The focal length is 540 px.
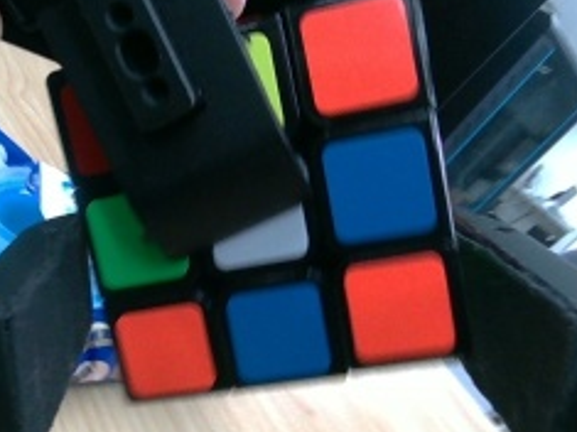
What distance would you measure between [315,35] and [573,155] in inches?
181.48

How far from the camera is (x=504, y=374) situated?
0.088 meters

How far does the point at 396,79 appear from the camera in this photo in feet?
0.225

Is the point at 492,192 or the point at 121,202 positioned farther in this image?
the point at 492,192

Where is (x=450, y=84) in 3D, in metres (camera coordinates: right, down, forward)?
(0.394, -0.325, 1.380)

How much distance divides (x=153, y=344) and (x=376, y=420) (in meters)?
0.320

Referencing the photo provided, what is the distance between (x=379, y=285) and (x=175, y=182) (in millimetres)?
30

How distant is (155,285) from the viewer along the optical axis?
0.235 feet

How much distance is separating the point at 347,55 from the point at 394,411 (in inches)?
14.23

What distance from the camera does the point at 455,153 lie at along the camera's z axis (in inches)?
61.34

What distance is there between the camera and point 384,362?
75 millimetres

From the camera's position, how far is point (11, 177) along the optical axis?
0.239 meters

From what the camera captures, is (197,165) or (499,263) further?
(499,263)

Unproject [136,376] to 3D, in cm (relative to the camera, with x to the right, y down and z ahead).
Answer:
(-2.2, 2.3, 7.5)

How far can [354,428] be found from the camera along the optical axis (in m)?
0.336

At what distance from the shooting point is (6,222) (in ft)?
0.716

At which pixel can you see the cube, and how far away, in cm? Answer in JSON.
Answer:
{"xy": [340, 227], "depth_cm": 7.1}

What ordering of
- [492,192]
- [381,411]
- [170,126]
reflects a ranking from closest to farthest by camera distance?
[170,126], [381,411], [492,192]
